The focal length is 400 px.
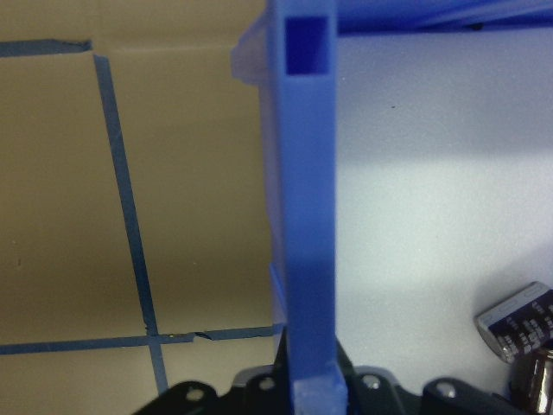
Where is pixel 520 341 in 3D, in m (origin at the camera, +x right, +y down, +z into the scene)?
(0.176, 0.099, 0.291)

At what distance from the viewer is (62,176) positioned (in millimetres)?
301

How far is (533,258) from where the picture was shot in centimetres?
30.4

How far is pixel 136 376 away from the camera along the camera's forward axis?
1.172 ft

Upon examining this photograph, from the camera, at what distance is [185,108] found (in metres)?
0.289

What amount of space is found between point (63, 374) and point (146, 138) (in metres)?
0.230

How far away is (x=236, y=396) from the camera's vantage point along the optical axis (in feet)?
0.356

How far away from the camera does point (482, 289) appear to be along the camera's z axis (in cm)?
31.3

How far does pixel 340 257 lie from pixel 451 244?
0.275 feet

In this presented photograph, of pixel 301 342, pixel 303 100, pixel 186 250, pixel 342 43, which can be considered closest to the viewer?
pixel 303 100

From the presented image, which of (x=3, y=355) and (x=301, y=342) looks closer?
(x=301, y=342)

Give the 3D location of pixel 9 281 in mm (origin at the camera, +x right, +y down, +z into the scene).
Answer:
(-222, 61, 325)

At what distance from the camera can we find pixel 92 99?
0.935 feet

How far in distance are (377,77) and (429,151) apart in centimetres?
6.3

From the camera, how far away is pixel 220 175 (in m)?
0.305

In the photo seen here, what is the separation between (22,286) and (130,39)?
21.7 centimetres

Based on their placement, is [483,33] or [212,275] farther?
[212,275]

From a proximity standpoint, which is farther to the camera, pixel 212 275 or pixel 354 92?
pixel 212 275

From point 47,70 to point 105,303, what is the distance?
18.5cm

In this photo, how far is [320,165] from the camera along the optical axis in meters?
0.095

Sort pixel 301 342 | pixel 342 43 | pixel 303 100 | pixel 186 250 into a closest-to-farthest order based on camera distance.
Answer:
pixel 303 100, pixel 301 342, pixel 342 43, pixel 186 250

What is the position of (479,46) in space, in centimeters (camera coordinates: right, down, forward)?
(12.9, -10.4, 25.8)

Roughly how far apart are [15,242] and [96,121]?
0.397ft
